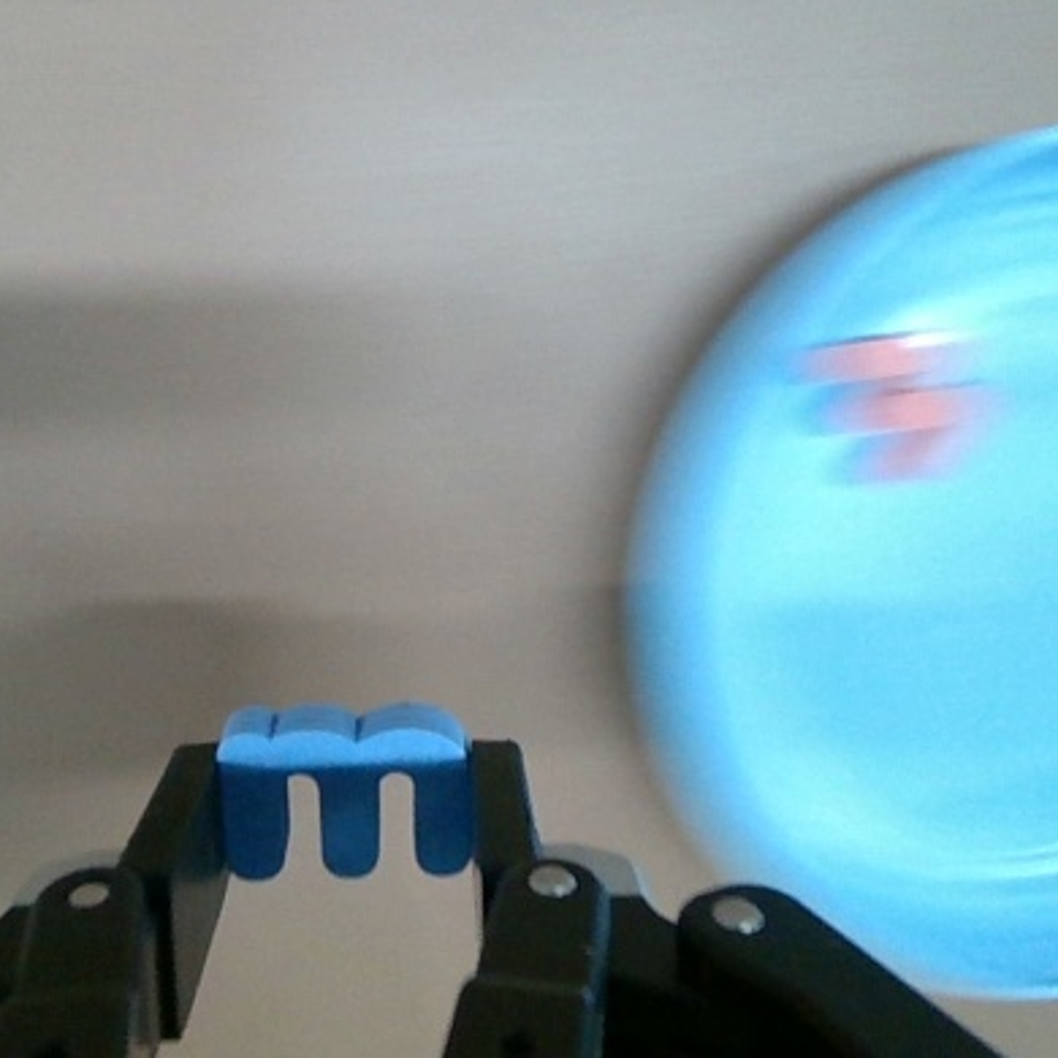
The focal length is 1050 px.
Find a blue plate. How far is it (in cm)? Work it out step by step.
Location: (956, 576)
Edges: (954, 158), (954, 988)
Apparent span = 988 - 158 = 830 px
Real span: about 18.9 cm
Distance from the camera = focal length * real span / apparent span = 1050 * 18.9 / 830 = 23.9 cm
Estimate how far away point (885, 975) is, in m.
0.099
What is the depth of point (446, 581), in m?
0.238
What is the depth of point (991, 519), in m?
0.239
